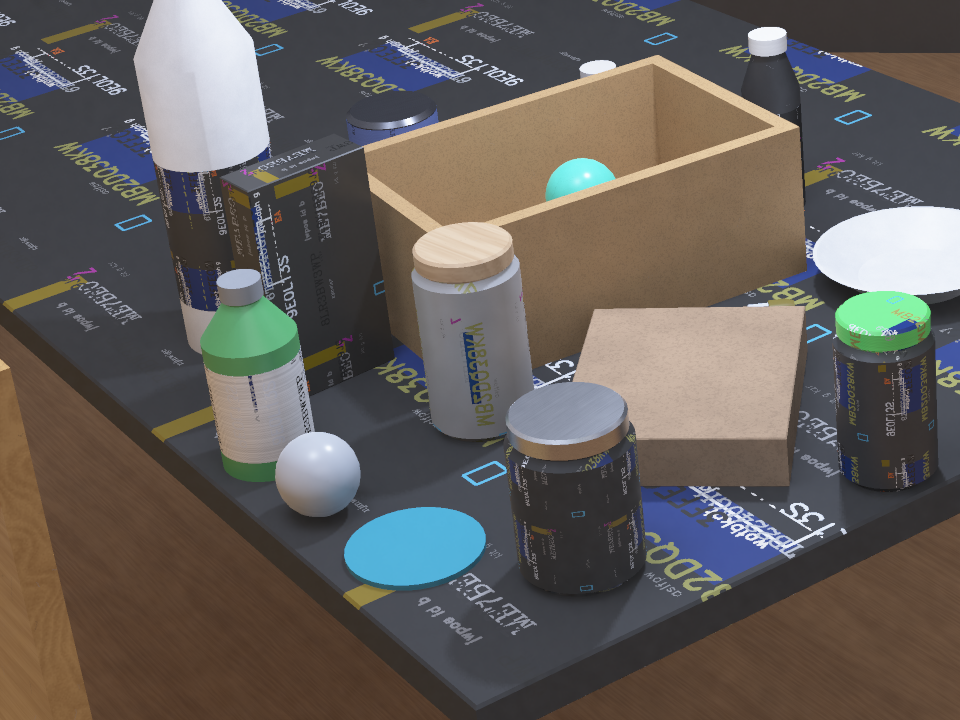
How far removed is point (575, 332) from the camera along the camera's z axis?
5.738ft

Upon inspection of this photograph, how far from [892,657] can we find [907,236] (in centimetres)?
81.6

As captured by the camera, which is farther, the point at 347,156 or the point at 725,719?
the point at 725,719

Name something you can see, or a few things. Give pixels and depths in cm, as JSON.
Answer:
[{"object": "bottle", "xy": [254, 378], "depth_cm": 160.5}, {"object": "box", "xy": [315, 253], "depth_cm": 170.4}]

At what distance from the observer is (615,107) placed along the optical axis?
192.0 centimetres

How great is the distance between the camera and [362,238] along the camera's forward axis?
1725 mm

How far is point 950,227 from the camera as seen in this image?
1835 millimetres

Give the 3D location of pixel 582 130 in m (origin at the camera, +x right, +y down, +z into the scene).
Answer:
(0.082, -0.184, 1.913)

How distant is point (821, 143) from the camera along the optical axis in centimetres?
203.9

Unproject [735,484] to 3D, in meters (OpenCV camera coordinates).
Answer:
(0.168, 0.082, 1.568)

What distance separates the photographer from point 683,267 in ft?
5.820

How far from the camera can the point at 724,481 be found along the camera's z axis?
1.568 meters

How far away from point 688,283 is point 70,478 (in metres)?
1.478

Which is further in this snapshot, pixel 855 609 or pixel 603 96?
pixel 855 609

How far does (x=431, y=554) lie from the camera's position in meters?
1.531

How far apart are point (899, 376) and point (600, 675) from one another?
0.882 feet

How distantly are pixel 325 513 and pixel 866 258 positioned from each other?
50.4cm

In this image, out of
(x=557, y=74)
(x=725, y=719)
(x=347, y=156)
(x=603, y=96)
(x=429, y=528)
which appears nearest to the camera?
(x=429, y=528)
